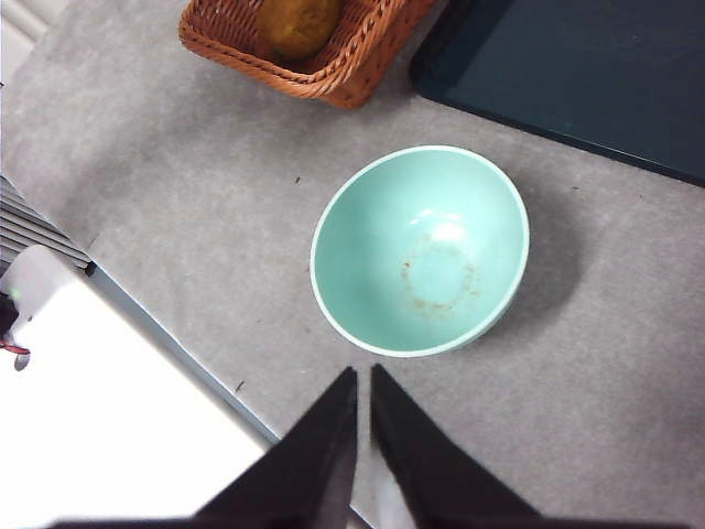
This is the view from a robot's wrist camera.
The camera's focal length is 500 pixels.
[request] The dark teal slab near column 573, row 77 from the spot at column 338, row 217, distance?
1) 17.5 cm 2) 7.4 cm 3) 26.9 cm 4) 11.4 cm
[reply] 1
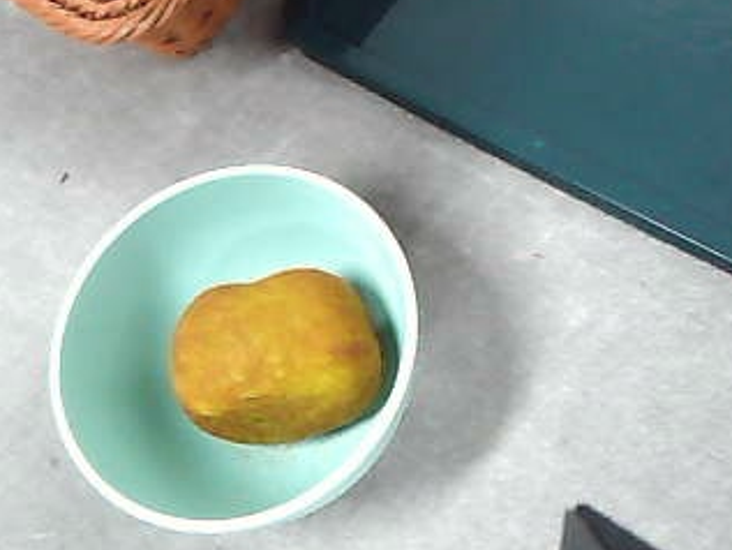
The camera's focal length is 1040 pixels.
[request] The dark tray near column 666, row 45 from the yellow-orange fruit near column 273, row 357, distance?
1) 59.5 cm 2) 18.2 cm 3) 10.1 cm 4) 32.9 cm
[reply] 2
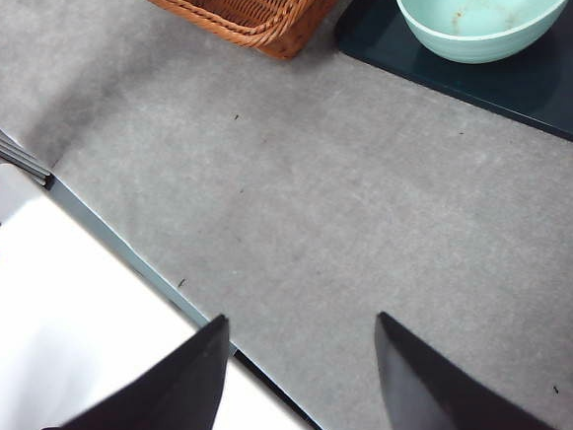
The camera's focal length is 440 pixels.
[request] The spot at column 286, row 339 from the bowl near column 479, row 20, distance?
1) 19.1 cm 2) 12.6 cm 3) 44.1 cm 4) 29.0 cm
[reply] 4
